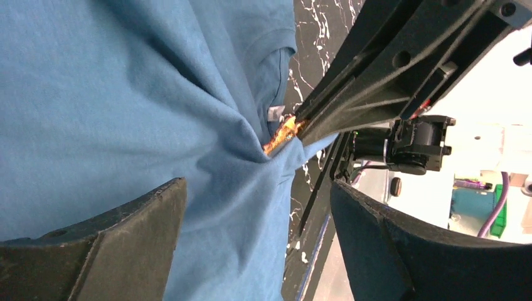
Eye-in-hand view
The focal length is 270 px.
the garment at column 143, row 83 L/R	left
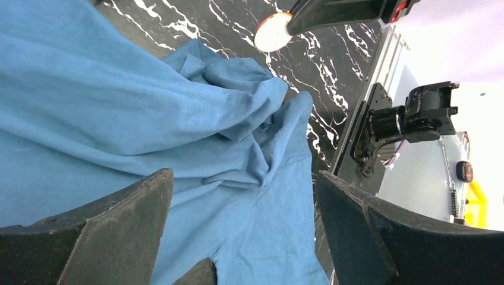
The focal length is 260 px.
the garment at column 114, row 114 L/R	left
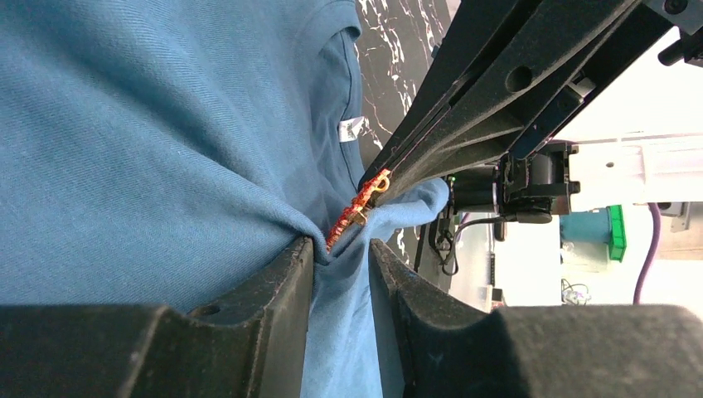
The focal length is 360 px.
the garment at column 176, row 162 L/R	left
